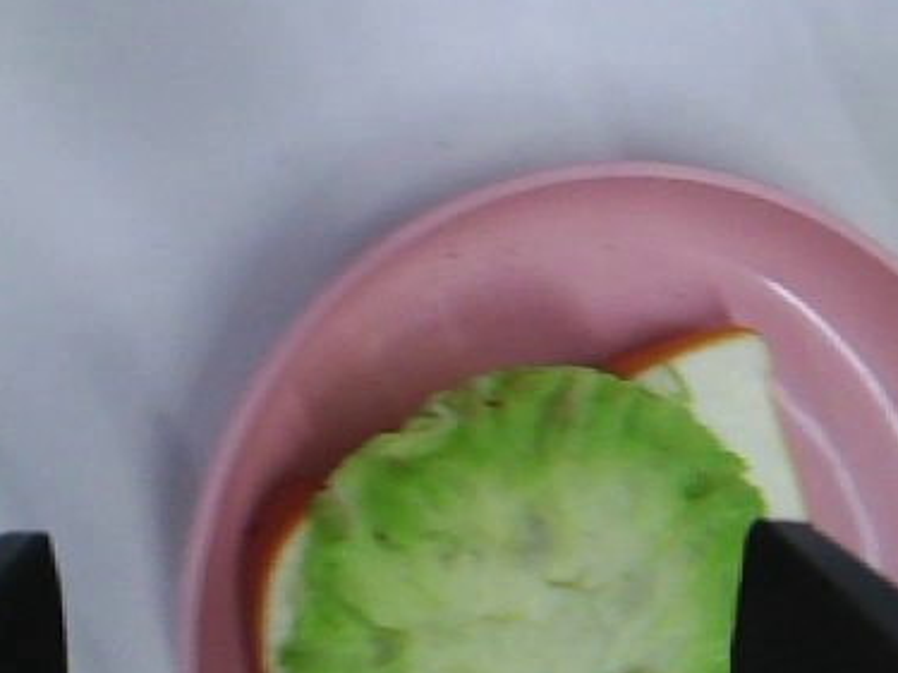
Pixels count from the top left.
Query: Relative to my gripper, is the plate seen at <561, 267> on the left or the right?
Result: Right
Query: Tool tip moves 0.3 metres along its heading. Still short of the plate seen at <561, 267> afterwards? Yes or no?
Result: No
